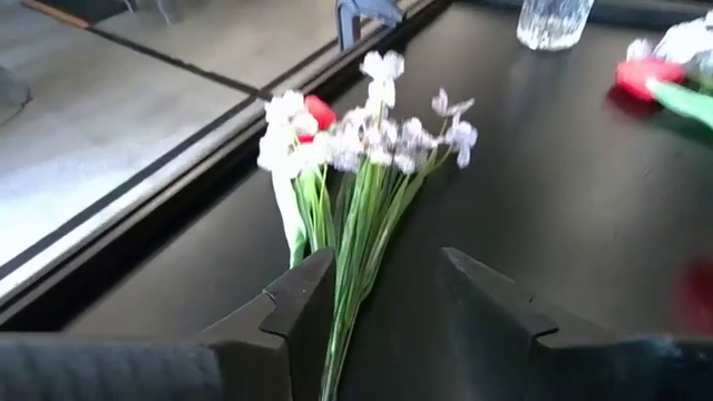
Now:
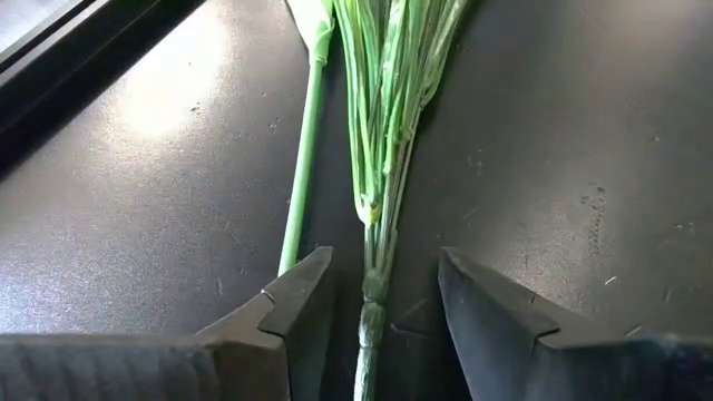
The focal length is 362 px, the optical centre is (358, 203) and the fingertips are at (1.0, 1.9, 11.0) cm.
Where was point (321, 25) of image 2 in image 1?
[299, 233]
